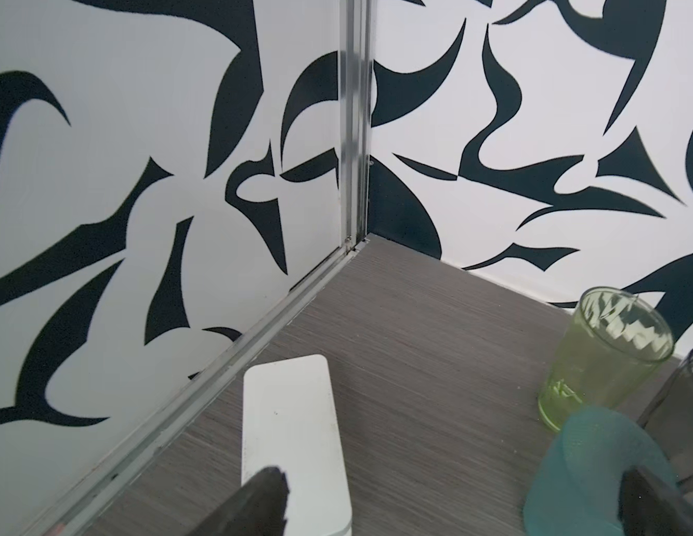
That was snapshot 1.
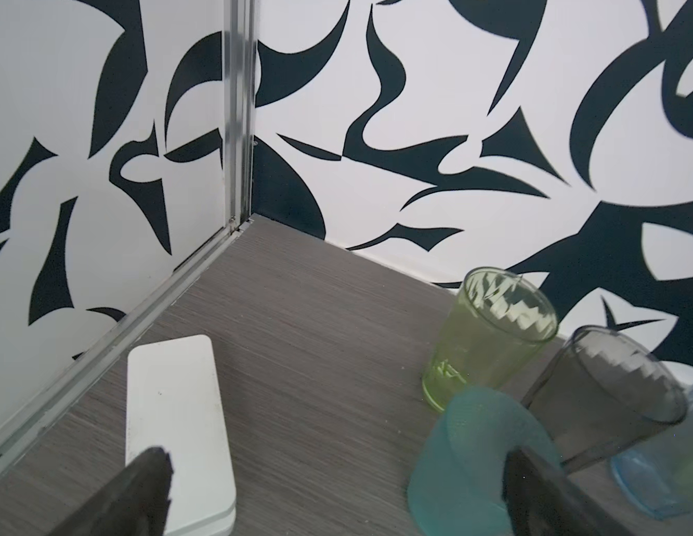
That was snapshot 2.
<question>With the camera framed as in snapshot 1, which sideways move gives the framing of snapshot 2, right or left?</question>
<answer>Right</answer>
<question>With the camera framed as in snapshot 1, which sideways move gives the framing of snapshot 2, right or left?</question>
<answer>Right</answer>
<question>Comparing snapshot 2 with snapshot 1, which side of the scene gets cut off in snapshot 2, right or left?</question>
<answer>Left</answer>
